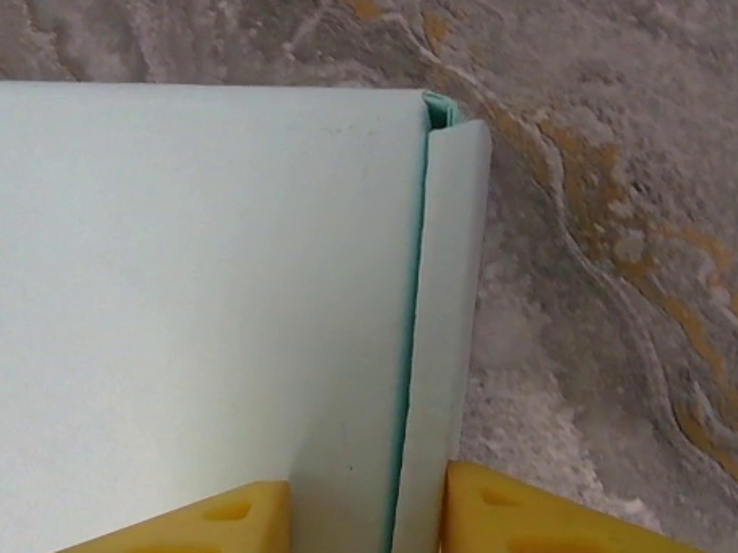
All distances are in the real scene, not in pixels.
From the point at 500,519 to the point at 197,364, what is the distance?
5.1cm

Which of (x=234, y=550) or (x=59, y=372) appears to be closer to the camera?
(x=234, y=550)

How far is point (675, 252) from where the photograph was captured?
0.372ft

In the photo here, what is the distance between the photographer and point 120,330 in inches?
4.09

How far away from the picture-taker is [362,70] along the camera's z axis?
5.00 inches

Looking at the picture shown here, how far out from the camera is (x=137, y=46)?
0.141 meters

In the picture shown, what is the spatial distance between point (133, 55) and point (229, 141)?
0.061 meters

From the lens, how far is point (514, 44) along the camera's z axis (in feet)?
0.389

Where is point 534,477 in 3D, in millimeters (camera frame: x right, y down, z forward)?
(32, 39, 124)

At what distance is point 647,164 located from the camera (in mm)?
114

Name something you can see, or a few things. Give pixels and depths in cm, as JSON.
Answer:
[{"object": "box", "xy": [111, 295], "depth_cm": 10.5}]

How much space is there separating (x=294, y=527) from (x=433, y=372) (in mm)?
33

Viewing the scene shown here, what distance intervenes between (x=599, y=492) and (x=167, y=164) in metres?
0.098

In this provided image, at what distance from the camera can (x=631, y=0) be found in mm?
112

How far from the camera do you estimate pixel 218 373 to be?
99 mm

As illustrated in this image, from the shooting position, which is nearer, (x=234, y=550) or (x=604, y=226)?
(x=234, y=550)

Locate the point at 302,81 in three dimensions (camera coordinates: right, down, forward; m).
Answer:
(-0.014, -0.041, 0.131)
